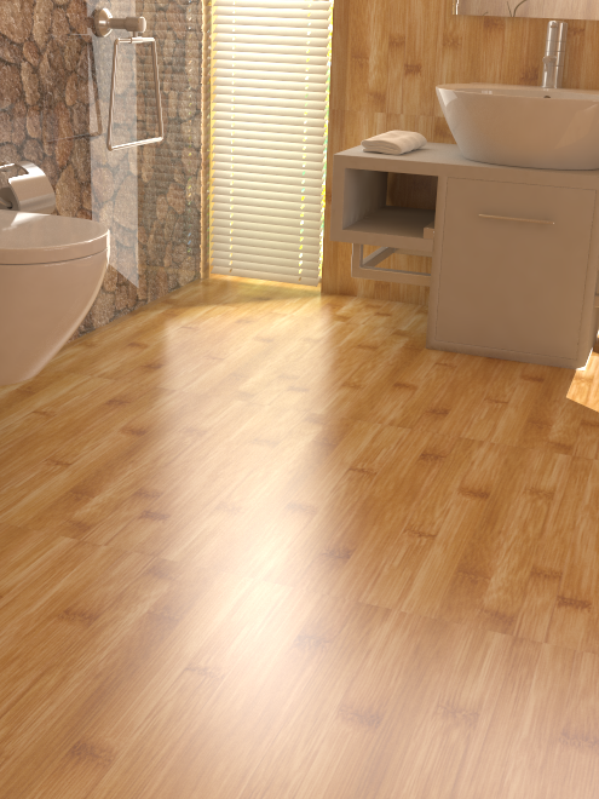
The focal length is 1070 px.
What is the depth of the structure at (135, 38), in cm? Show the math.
Endpoints: (103, 7), (117, 150)
Physical size ~ 42.0 cm
Size in the image = sqrt((117 - 103)**2 + (150 - 7)**2) = 144 px
Depth = focal length * physical size / size in the image = 1070 * 42.0 / 144 = 312.1 cm
